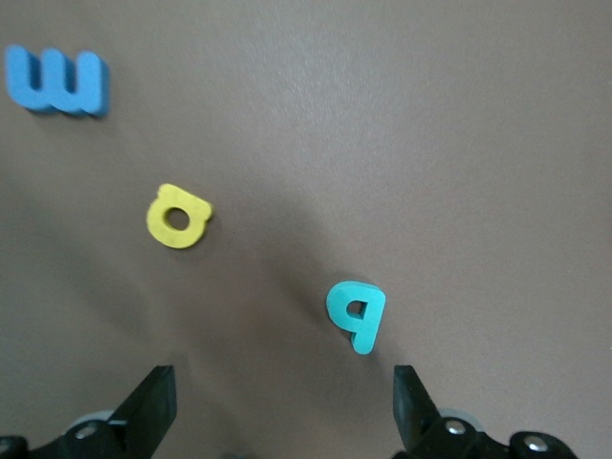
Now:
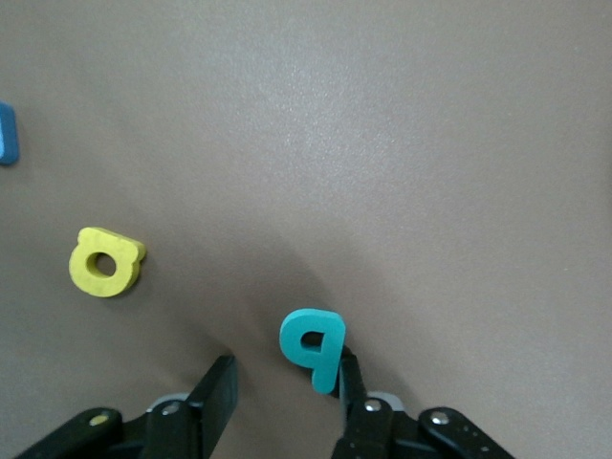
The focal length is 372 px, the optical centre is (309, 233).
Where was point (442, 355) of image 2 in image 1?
[457, 331]
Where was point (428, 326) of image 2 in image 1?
[450, 306]
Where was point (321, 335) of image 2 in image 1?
[364, 304]
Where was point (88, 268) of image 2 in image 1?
[164, 220]
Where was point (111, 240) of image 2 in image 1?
[188, 198]
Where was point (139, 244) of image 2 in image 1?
[210, 204]
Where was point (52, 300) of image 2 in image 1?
[124, 245]
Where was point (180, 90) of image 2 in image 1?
[263, 69]
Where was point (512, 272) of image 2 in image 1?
[527, 268]
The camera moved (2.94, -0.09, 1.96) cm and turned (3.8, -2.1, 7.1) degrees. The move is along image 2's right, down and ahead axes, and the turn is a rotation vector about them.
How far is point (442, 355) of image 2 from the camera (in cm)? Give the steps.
In image 1: (457, 331)
Lens distortion: small
Without the rotation = (457, 331) rotated by (-3.8, 2.1, -7.1) degrees = (489, 339)
Disparity in x = 489 - 442 = 47 px
Pixels from centre = 489 - 309 = 180 px
Depth = (focal length · move right - pixels from centre · move ahead) / disparity = (372 · 2.94 - 180 · 1.96) / 47 = (1093.68 - 352.8) / 47 = 740.88 / 47 = 15.8 cm
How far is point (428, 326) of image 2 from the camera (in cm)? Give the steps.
In image 1: (450, 306)
Lens distortion: small
Without the rotation = (450, 306) rotated by (-3.8, 2.1, -7.1) degrees = (478, 314)
Disparity in x = 478 - 428 = 50 px
Pixels from centre = 478 - 309 = 169 px
Depth = (focal length · move right - pixels from centre · move ahead) / disparity = (372 · 2.94 - 169 · 1.96) / 50 = (1093.68 - 331.24) / 50 = 762.44 / 50 = 15.2 cm
